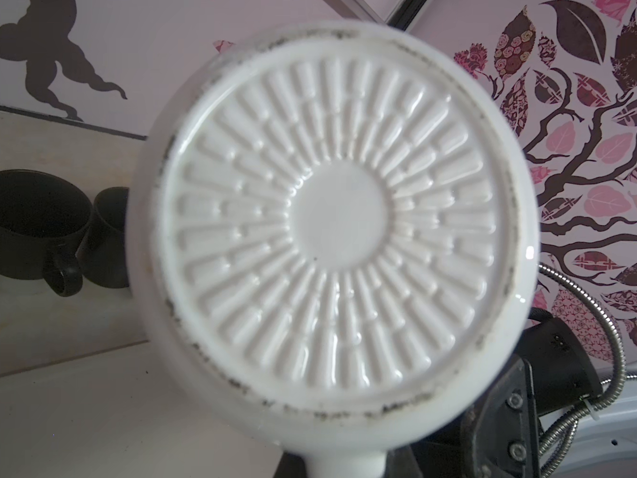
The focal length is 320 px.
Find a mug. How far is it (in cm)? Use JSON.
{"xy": [33, 212], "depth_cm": 35.3}
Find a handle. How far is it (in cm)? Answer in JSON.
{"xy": [61, 271], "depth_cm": 31.5}
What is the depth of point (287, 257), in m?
0.071
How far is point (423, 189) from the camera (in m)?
0.073
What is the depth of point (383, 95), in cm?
7.4
